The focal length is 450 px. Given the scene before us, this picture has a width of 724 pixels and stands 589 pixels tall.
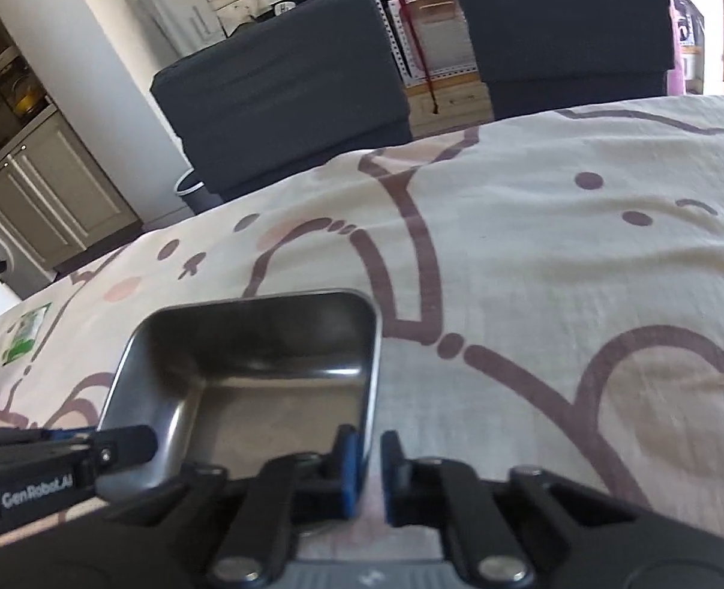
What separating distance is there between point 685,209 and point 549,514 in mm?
241

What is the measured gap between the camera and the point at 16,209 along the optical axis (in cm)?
199.4

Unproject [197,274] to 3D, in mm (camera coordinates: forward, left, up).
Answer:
(333, 128, 17)

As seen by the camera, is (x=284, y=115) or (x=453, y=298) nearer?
(x=453, y=298)

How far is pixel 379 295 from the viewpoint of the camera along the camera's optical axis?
252mm

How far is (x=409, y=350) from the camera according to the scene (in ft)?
0.72

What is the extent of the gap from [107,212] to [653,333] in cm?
250.1

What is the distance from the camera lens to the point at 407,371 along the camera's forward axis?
0.690 ft

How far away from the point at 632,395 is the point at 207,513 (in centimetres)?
17.1

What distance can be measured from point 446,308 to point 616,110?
24.1cm

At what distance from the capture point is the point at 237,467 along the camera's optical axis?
190 millimetres

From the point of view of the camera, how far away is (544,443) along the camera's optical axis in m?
0.17

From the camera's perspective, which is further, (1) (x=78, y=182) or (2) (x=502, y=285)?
(1) (x=78, y=182)

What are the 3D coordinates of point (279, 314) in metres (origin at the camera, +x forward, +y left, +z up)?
(0.195, 0.037, -0.008)

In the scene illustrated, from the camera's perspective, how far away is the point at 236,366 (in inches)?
8.55

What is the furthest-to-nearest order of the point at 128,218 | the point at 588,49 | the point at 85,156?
the point at 128,218 → the point at 85,156 → the point at 588,49

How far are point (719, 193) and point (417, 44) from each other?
1598 mm

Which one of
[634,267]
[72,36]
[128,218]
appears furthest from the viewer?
[128,218]

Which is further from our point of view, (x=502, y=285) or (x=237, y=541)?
(x=502, y=285)

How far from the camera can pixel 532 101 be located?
0.74 m

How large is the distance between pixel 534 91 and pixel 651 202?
0.60 meters

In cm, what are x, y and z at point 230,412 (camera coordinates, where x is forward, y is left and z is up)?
(20.9, 6.6, -5.8)

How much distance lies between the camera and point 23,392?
1.085 ft
